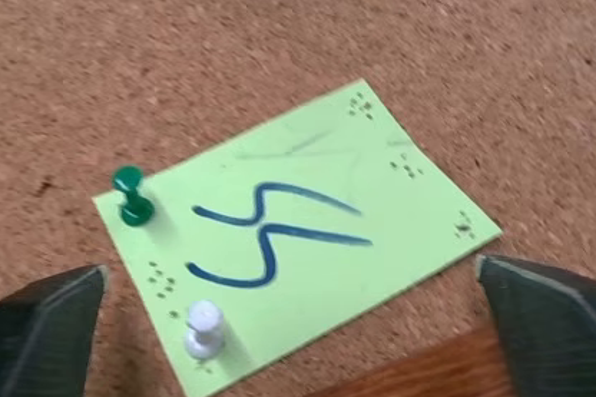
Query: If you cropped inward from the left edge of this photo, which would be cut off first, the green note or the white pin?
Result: the white pin
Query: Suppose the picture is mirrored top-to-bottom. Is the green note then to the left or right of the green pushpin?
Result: right
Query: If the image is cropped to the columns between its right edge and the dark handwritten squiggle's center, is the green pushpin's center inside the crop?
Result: no
